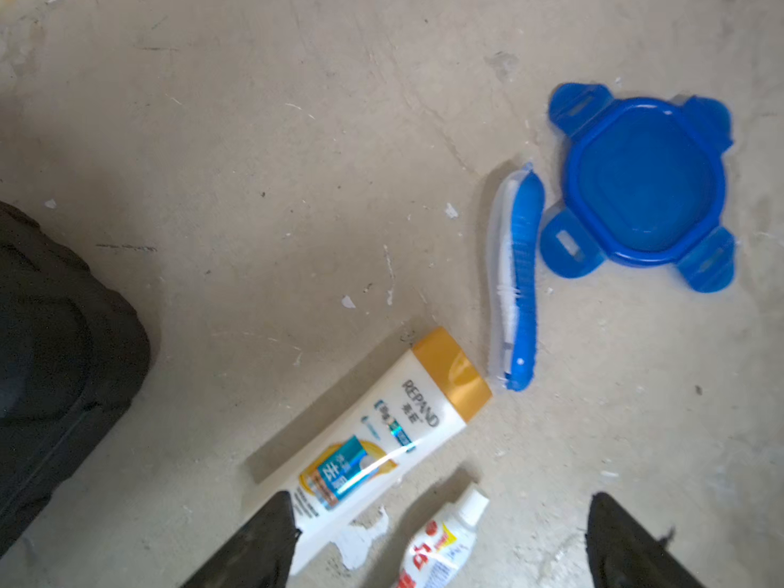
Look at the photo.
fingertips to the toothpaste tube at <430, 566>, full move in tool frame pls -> Left: 0 cm, then down: 8 cm, then forward: 4 cm.
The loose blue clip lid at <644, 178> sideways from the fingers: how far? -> Right: 11 cm.
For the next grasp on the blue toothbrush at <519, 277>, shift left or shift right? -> Right.
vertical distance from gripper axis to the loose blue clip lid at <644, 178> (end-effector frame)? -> Up: 6 cm.
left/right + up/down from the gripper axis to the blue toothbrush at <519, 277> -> Right: 4 cm, then up: 2 cm.
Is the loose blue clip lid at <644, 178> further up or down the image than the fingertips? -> Up.
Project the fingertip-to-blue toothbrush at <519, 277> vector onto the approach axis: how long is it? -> 10 cm.
